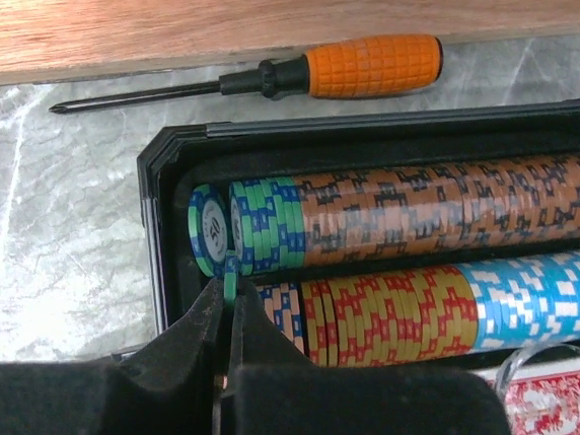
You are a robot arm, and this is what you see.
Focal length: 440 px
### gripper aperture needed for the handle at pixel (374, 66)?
Around 2.7 cm.

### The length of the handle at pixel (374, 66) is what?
Around 6.2 cm.

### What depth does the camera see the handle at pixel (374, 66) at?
Around 20.4 cm.

